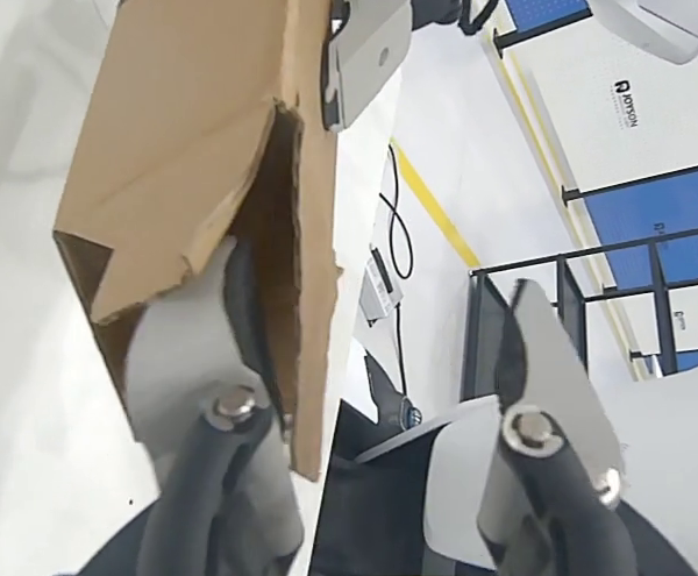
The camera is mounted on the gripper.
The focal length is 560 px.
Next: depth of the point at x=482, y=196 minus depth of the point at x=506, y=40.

-52 centimeters

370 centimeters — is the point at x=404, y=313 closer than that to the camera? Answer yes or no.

yes

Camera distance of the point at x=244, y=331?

10 centimeters

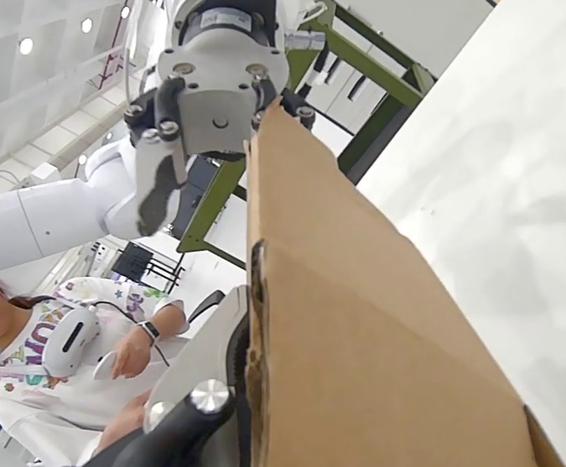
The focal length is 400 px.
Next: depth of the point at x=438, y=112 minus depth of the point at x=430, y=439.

42 centimeters

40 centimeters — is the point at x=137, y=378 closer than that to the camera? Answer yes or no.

no

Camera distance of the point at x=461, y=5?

115 centimeters

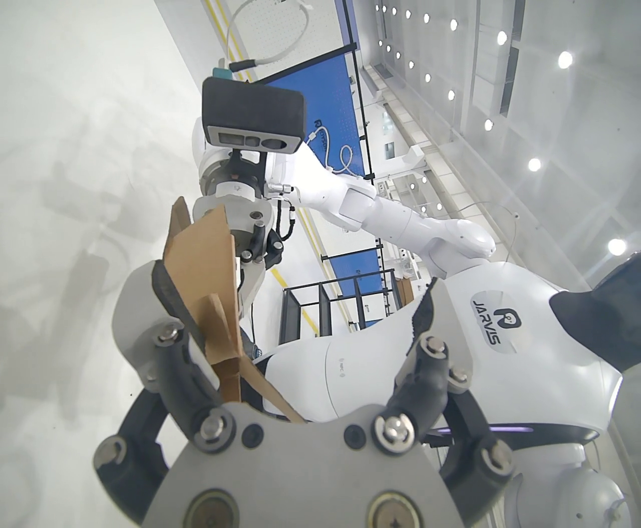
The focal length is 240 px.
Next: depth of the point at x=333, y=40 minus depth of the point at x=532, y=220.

-147 centimeters

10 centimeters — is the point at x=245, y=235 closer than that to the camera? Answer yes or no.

no

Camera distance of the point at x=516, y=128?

351 centimeters

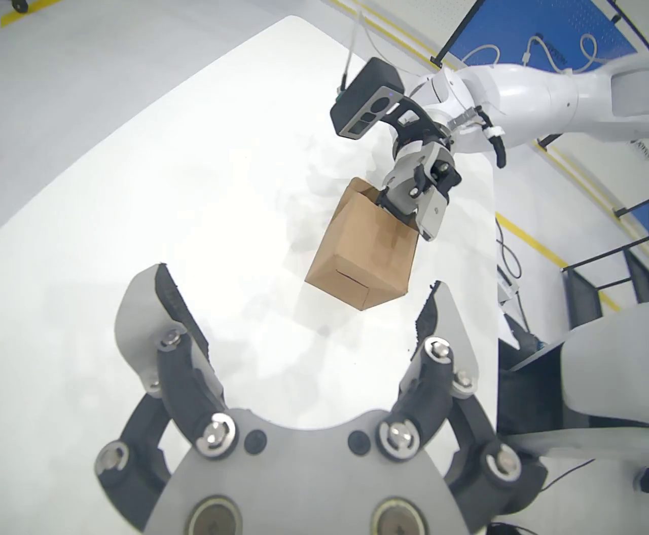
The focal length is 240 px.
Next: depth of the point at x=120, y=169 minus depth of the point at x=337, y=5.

-183 centimeters

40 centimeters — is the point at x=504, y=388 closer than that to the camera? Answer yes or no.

no

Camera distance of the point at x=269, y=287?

26 centimeters

